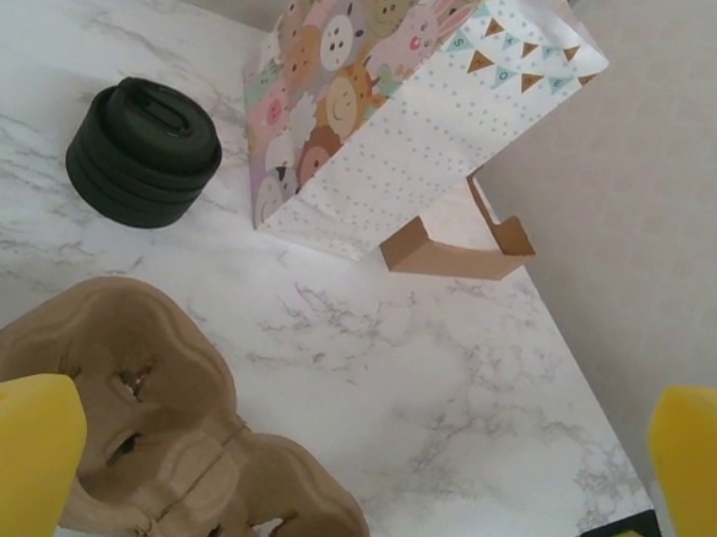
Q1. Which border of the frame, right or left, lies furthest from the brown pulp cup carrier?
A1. right

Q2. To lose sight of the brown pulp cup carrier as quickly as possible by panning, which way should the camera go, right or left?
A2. right

